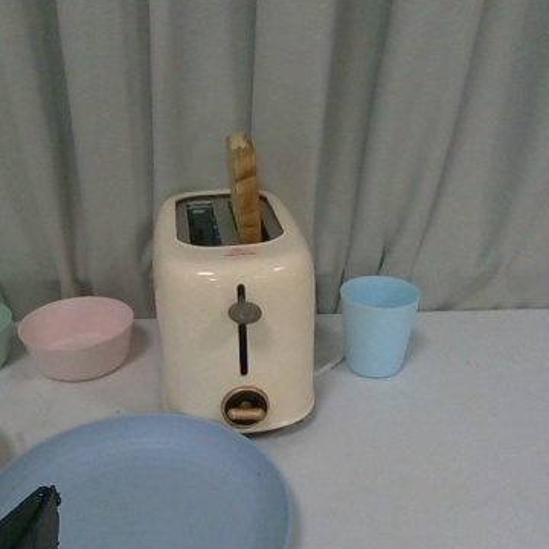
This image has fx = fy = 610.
> how far do the fingers have to go forward to get to the toaster seen at (237, 304)
Answer in a sentence.
The approach-axis offset between the TCP and the toaster seen at (237, 304) is 33.1 cm.
> Check whether the blue plate seen at (176, 513) lies right of the TCP. Write 1 for yes and 0 for no.
0
> Which side of the fingers is the toaster seen at (237, 304) on, and how far over? Answer in a sentence.
To be in line with the toaster seen at (237, 304), the fingertips should slide 0.6 cm to the left.
> How far vertically does the blue plate seen at (176, 513) sit from the gripper's forward line, in the gripper's own frame? Answer in a sentence.
On the wrist cam picture, the blue plate seen at (176, 513) is away from where the fingers aim, vertically, by 25.6 cm down.
> how much further does the gripper need to advance to be level with the blue plate seen at (176, 513)
Answer in a sentence.
Ignoring sideways offset, the blue plate seen at (176, 513) is ahead of the fingertips along the gripper's axis by 25.3 cm.
